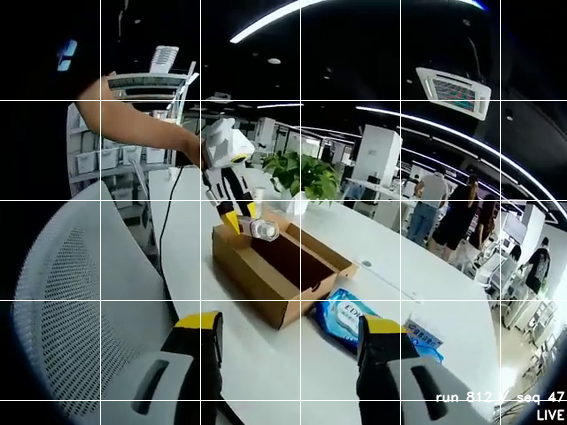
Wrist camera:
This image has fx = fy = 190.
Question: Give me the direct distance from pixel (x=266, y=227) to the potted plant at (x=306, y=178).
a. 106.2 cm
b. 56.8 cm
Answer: b. 56.8 cm

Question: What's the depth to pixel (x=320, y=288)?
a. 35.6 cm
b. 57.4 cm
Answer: a. 35.6 cm

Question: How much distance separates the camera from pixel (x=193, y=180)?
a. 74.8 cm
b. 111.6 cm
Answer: b. 111.6 cm

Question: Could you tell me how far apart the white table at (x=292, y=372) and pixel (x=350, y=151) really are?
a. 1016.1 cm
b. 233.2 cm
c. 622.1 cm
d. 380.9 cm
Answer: c. 622.1 cm

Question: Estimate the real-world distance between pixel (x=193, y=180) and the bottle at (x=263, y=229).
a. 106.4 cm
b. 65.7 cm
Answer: a. 106.4 cm

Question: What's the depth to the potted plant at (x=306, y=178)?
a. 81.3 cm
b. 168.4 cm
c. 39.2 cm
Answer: a. 81.3 cm

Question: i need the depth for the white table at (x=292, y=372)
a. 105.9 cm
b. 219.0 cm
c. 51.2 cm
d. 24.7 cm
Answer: d. 24.7 cm

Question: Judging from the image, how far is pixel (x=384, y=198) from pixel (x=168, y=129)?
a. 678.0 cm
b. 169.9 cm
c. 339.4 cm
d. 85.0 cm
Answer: c. 339.4 cm

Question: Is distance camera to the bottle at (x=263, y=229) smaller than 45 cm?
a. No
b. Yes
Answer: b. Yes

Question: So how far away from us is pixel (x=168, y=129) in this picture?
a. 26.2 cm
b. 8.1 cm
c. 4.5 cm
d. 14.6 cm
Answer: a. 26.2 cm

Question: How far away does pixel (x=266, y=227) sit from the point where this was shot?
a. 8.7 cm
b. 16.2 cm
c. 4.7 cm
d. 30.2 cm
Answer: d. 30.2 cm

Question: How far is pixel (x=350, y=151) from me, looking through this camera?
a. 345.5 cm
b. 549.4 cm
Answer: b. 549.4 cm

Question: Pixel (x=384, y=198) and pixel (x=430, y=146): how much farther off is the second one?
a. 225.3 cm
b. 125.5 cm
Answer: b. 125.5 cm

